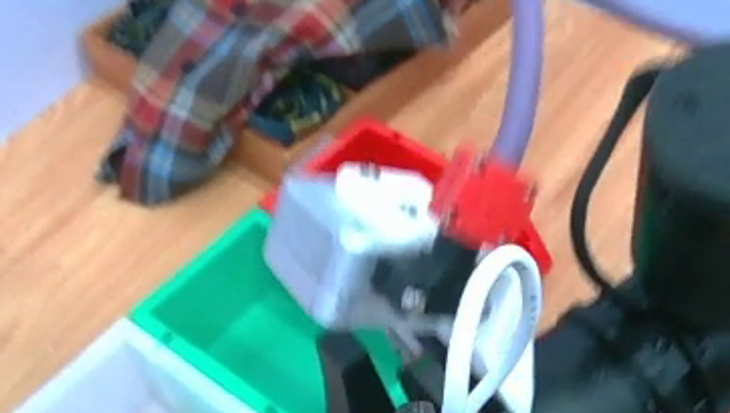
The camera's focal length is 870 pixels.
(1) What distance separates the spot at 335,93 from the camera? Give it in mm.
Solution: about 739 mm
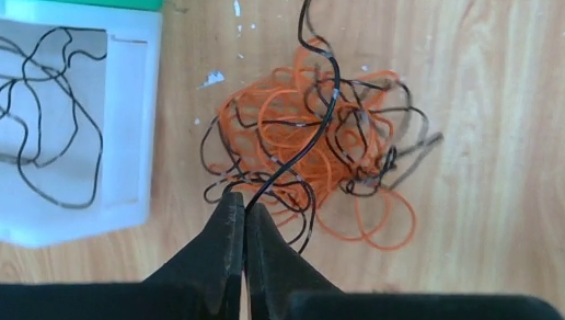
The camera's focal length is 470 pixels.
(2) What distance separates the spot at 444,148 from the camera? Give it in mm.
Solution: about 275 mm
